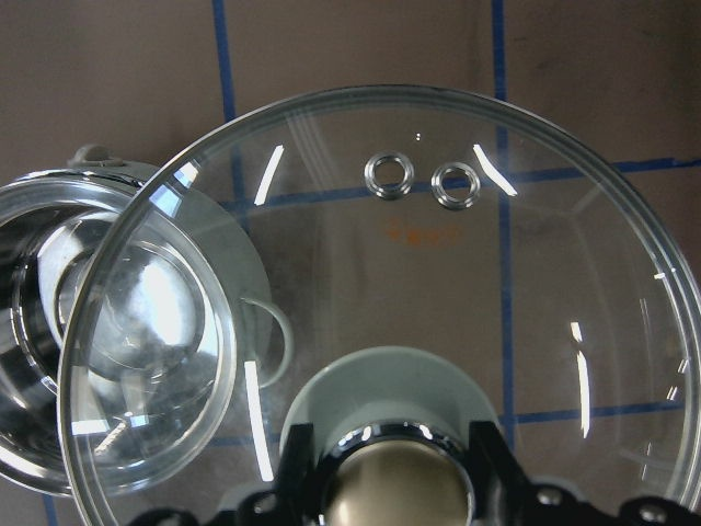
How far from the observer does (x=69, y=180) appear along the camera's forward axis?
1.122ft

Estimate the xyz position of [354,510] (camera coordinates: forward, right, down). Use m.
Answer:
(0.127, -0.001, 0.063)

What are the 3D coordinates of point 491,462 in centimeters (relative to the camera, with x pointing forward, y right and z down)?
(13.1, 3.5, 5.3)

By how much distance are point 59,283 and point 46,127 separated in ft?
0.48

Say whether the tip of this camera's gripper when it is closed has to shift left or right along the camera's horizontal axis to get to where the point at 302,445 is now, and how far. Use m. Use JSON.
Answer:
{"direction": "left", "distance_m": 0.026}

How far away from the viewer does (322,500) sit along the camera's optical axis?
13.1 cm

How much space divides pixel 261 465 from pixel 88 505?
13.2 centimetres

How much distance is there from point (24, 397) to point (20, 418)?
0.02 metres

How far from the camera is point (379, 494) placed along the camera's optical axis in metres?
0.13

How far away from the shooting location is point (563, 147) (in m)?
0.18

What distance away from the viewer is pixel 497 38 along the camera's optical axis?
0.44m

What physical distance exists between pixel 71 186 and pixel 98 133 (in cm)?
14.0

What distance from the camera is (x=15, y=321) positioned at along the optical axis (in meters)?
0.42

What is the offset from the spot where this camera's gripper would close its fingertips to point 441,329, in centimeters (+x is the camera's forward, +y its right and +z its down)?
(31.4, 6.8, 0.5)

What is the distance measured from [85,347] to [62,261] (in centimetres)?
28.5

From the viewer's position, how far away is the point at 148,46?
447mm

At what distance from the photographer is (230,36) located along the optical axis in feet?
1.46

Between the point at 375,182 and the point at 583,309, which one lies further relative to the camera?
the point at 583,309

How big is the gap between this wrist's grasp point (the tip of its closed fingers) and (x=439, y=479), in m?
0.03

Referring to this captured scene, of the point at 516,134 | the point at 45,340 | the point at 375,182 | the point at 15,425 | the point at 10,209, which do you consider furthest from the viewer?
the point at 45,340

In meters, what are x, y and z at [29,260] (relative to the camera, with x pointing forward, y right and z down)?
(0.413, -0.269, 0.001)

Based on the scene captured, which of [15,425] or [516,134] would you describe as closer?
[516,134]

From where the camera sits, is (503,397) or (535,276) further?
(503,397)

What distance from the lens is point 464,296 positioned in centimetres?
45.7

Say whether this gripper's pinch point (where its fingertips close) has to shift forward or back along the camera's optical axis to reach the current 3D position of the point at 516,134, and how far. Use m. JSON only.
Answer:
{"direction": "forward", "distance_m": 0.026}

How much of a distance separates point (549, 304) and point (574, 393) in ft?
0.35

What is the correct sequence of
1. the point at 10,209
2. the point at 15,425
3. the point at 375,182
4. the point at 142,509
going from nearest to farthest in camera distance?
the point at 375,182 < the point at 142,509 < the point at 10,209 < the point at 15,425
